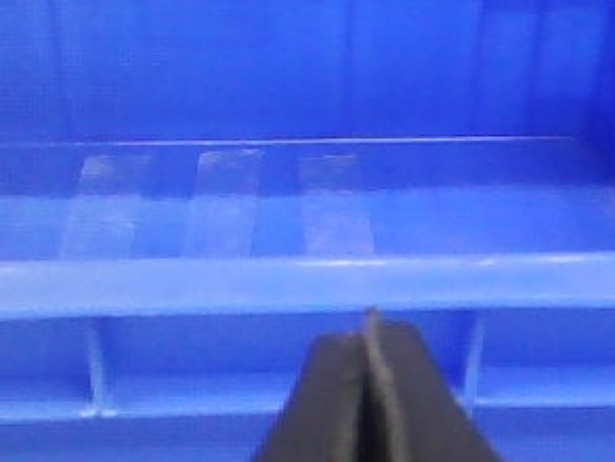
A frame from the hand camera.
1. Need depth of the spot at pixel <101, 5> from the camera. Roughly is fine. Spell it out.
four hundred seventy-nine millimetres
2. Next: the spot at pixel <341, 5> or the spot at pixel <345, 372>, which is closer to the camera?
the spot at pixel <345, 372>
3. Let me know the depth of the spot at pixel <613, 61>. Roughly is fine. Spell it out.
four hundred ninety-six millimetres
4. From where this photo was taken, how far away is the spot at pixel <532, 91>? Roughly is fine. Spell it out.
five hundred fifteen millimetres
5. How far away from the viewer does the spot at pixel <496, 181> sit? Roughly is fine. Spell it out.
five hundred three millimetres
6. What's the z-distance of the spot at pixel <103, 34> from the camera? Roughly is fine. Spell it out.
four hundred eighty-seven millimetres
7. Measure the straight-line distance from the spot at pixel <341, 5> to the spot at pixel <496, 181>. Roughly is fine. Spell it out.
one hundred fifteen millimetres
